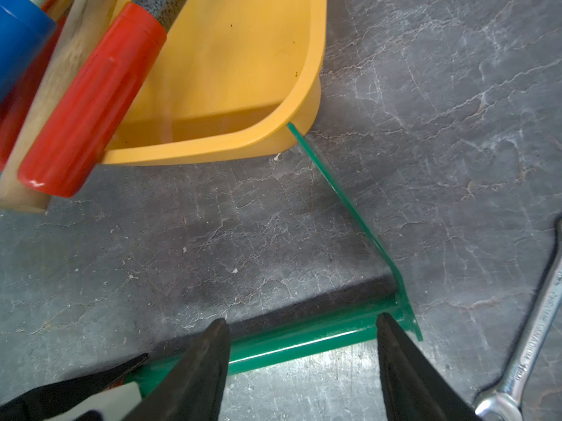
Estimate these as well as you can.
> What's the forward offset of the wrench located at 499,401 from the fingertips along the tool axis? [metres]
0.017m
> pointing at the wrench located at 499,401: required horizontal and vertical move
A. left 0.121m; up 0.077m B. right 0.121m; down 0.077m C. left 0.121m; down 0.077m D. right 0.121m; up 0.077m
B. right 0.121m; down 0.077m
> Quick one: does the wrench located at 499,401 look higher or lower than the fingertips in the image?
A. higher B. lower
B. lower
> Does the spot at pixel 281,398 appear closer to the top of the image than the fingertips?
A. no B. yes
A. no
